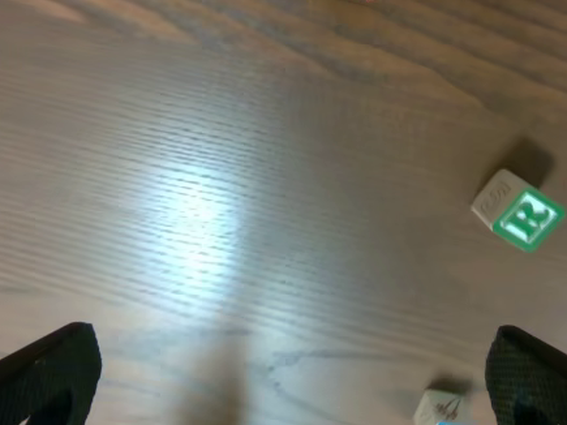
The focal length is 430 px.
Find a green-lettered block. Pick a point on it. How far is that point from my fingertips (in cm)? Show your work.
Where the fingertips would meet: at (284, 345), depth ≈ 9.5 cm
Green-lettered block: at (518, 213), depth ≈ 22.6 cm
Ahead = object depth − fingertip depth = 22.6 − 9.5 = 13.1 cm
Right of the fingertips ≈ 12.4 cm
Down from the fingertips ≈ -2.4 cm
Total distance = √(ahead² + right² + down²) = √(13.1² + 12.4² + (-2.4)²) = 18.2 cm
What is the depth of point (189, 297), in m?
0.29
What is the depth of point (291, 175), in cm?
25.3
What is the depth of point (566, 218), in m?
0.26
